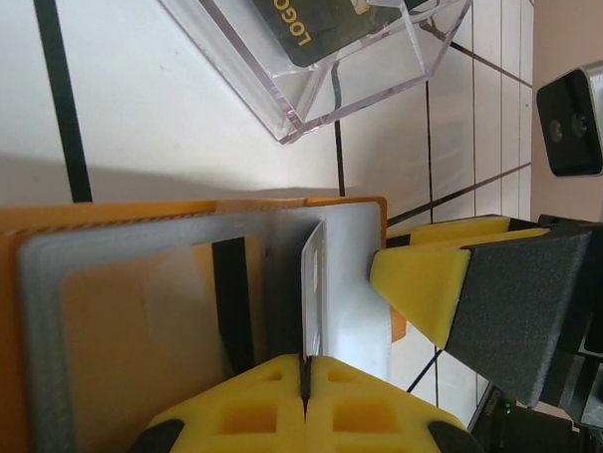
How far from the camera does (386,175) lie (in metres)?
0.191

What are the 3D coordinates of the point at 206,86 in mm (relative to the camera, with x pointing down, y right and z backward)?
(-37, -25, -105)

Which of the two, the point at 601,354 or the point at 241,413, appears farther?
the point at 601,354

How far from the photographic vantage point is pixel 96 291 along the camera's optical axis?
6.5cm

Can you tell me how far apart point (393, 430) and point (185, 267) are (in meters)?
0.050

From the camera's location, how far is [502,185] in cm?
40.2

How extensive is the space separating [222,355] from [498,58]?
39.1cm

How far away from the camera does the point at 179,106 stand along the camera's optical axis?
99 mm

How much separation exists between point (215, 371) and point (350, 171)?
3.99 inches

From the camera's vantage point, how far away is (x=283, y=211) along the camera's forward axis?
0.378 feet

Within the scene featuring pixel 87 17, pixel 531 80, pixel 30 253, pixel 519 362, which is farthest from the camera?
pixel 531 80

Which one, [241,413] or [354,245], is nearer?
[241,413]

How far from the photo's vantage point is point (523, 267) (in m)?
0.125

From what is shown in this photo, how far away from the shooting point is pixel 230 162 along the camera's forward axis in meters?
0.112

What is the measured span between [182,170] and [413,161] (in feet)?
0.488

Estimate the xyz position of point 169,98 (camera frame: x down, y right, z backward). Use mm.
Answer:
(-31, -32, -96)

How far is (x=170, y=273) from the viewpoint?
79 millimetres
